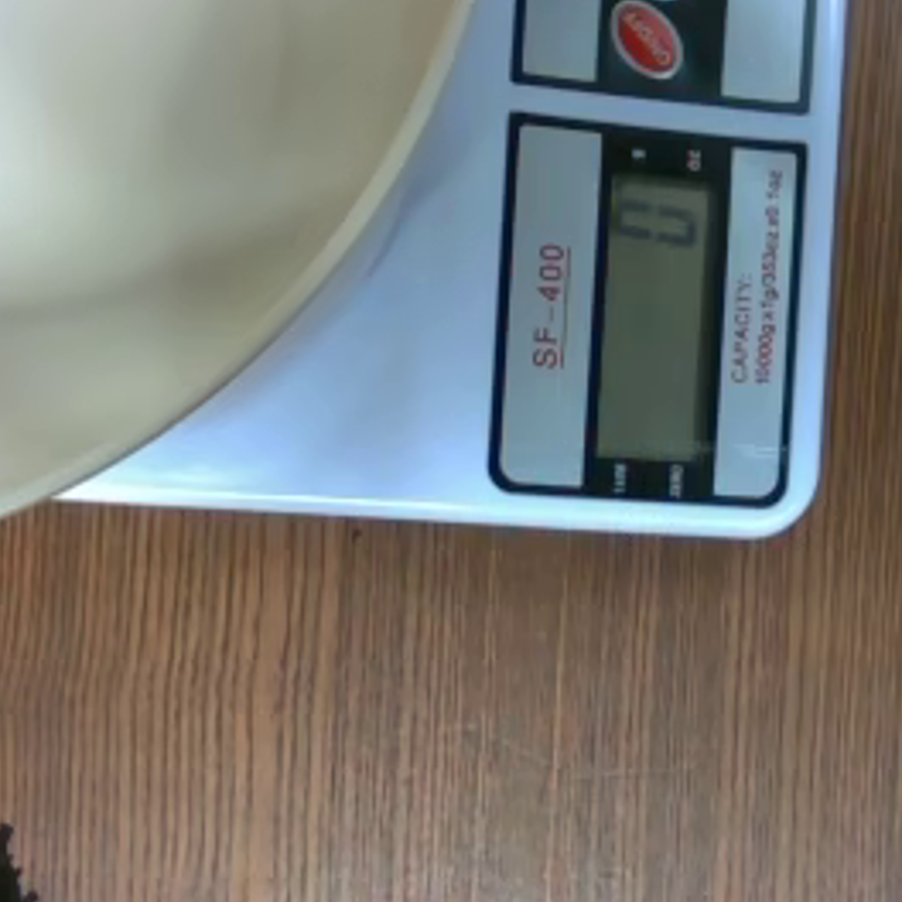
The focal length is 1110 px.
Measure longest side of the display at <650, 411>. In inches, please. about 2.0 in
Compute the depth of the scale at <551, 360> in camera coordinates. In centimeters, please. about 20.1 cm
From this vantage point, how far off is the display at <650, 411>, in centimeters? about 20.3 cm
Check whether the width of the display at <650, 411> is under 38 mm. yep
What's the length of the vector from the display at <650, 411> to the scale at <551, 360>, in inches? about 0.8 in
